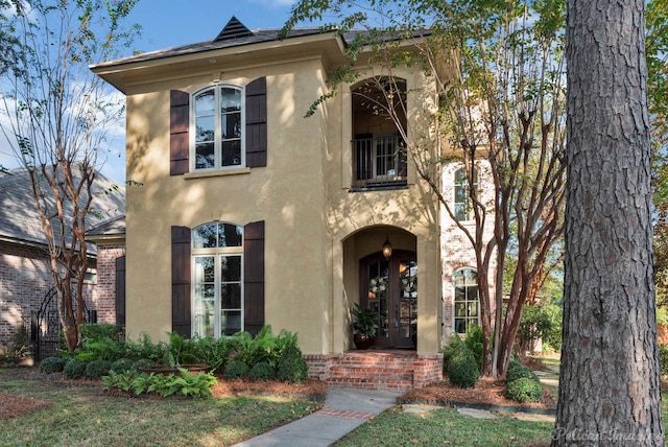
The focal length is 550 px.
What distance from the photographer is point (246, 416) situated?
23.9ft

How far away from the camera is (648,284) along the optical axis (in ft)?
12.5

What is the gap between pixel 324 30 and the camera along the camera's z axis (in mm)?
10016

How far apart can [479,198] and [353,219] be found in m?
6.03

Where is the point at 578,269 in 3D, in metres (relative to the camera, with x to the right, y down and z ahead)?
(1.74, 0.33, 3.91)

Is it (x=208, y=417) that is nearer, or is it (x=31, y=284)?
(x=208, y=417)

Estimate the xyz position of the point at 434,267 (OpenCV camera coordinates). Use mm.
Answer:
(1906, 839, 10422)

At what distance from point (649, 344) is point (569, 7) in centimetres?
252

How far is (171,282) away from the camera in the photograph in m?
11.3

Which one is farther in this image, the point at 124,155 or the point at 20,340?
the point at 20,340

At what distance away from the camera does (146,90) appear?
11938 mm

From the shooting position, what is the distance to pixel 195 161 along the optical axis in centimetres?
1150

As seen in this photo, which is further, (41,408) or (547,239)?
(547,239)

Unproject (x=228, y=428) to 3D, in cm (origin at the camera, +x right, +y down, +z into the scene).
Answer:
(-127, 247, 662)

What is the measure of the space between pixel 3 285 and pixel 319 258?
9.42 m

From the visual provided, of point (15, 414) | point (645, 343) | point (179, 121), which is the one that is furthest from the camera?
point (179, 121)

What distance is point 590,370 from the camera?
382 centimetres

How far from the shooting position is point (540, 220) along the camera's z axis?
17047 mm

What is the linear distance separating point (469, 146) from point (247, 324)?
5.31m

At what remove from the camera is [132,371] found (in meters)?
9.16

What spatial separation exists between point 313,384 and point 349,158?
4408mm

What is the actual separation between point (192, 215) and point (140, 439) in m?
5.90

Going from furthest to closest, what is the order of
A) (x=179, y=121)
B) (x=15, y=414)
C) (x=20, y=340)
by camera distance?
1. (x=20, y=340)
2. (x=179, y=121)
3. (x=15, y=414)
